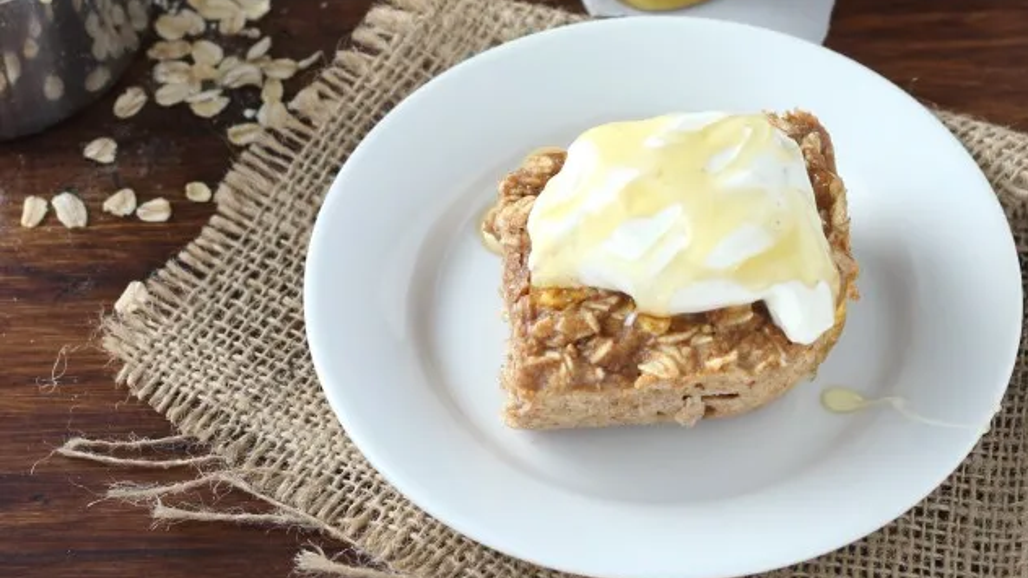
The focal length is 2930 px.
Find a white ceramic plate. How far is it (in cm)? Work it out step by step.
Pixel: (661, 474)
Endpoints: (304, 289), (1015, 334)
Size in pixels = √((1015 − 304)² + (334 − 289)²) = 712 px
True size ≈ 16.0 cm
Depth = focal length × true size ÷ size in pixels = 2930 × 16.0 ÷ 712 = 65.8 cm
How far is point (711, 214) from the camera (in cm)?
63.4
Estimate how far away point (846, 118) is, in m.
0.688
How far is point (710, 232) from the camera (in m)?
0.632
